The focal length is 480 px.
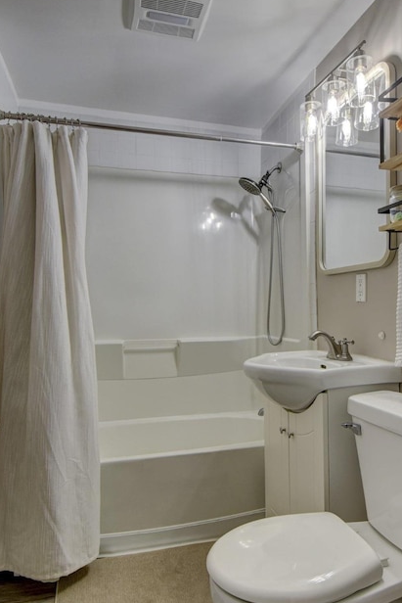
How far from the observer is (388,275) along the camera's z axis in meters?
1.79

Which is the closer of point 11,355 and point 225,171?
point 11,355

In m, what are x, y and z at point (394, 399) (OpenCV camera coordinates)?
(0.62, 0.31, 1.52)

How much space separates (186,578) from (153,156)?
2383mm

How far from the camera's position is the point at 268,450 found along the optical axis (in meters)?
2.17

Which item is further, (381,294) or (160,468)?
(160,468)

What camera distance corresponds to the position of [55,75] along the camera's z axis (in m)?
2.57

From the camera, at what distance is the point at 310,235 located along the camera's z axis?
96.4 inches

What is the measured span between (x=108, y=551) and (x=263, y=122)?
105 inches

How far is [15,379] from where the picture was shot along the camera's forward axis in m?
2.08

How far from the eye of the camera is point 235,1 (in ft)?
6.13

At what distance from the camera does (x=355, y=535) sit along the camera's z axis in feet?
4.42

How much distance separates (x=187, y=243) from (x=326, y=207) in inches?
46.8

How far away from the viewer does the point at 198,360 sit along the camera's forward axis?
10.4 ft

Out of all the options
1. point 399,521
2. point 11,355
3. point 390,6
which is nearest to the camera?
point 399,521

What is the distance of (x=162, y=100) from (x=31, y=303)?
1.56 m

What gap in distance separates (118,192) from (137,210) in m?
0.17

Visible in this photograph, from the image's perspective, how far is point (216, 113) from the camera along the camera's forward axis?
3.07m

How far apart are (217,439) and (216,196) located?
161 cm

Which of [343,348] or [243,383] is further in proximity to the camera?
[243,383]

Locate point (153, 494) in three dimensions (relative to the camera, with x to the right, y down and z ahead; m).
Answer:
(-0.22, 0.89, 2.31)

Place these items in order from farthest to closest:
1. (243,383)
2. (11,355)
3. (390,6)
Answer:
(243,383), (11,355), (390,6)

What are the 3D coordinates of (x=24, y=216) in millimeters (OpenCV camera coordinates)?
(-773, -377, 2118)
